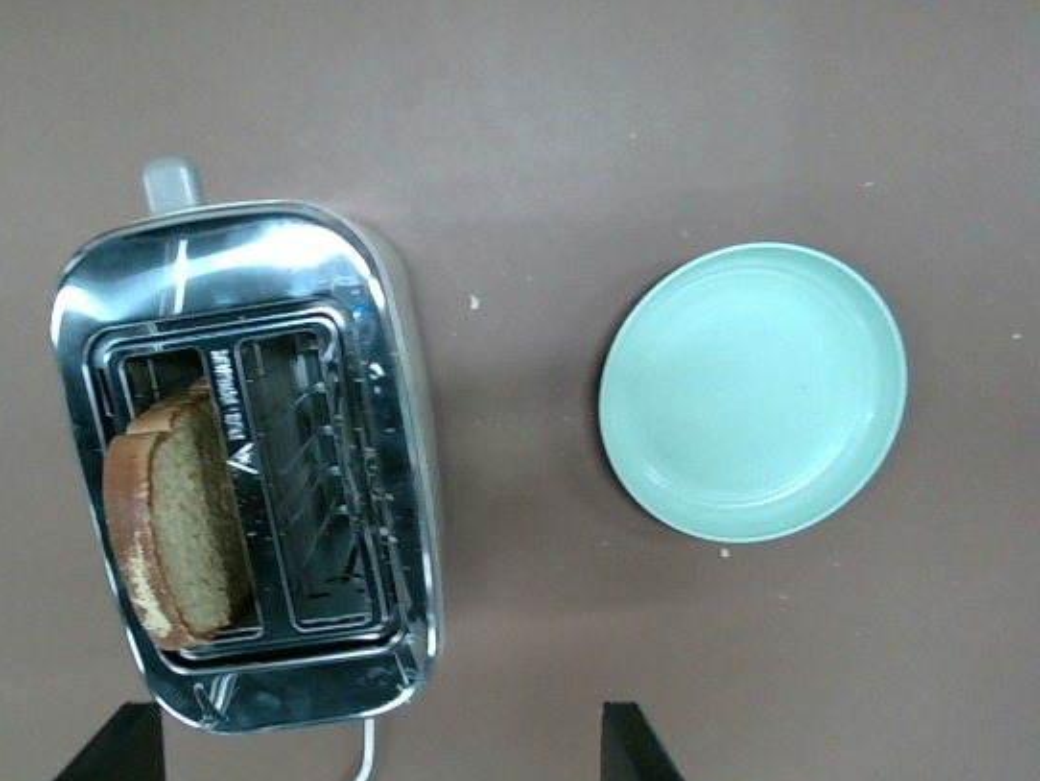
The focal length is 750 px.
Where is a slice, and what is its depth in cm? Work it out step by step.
Pixel: (167, 486)
Edge pixels: (144, 412), (205, 641)
Size in pixels = √((205 - 144)² + (641 - 412)²) = 237 px
Actual size ≈ 10.4 cm
Depth = focal length · actual size / size in pixels = 750 · 10.4 / 237 = 32.9 cm
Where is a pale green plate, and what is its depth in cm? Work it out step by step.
Pixel: (756, 375)
Edge pixels: (641, 503), (864, 281)
Size in pixels = √((864 - 641)² + (503 - 281)²) = 315 px
Actual size ≈ 19.8 cm
Depth = focal length · actual size / size in pixels = 750 · 19.8 / 315 = 47.1 cm
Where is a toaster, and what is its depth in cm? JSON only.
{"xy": [269, 302], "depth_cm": 31.2}
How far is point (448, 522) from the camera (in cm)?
53.0
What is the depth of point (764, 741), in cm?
56.9
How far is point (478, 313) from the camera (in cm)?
49.6
